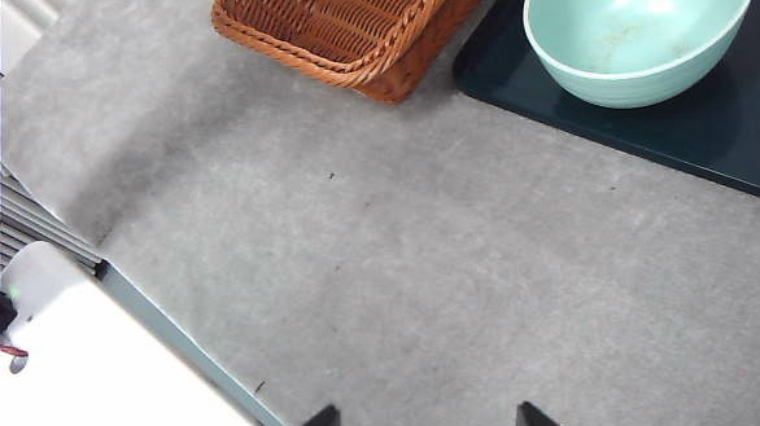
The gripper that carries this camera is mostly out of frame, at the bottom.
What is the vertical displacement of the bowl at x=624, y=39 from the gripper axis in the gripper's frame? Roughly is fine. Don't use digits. Eight centimetres up
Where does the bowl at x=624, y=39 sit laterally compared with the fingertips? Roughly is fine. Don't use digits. Twelve centimetres right
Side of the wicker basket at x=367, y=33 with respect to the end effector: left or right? Left
